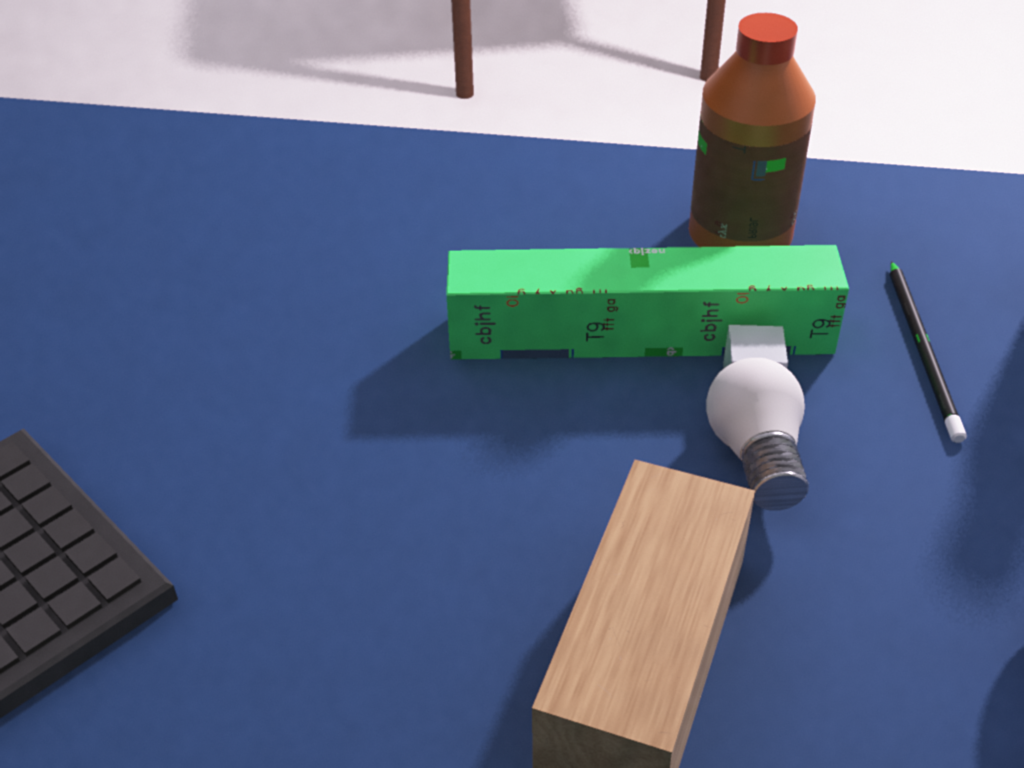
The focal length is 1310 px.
Straight-line distance, the bulb at column 762, row 428 to the bottle at column 752, row 140: 16.9 centimeters.
The bottle at column 752, row 140 lies at roughly 67.2 centimeters from the camera.
Depth comparison of the block at column 644, row 625 and the bulb at column 762, row 428: the farther is the bulb.
The straight-line distance between the pen at column 927, row 356 and the block at column 644, row 625 is 25.3 centimeters.
distance from point column 392, row 5 to point column 48, row 73 is roughly 57.0 centimeters
The pen at column 927, row 356 appears at a camera distance of 66.1 centimeters.
The distance from the camera to point column 863, row 158 is 186.9 centimeters.
Measured from the camera, point column 684, row 259 is 65.9 centimeters away.
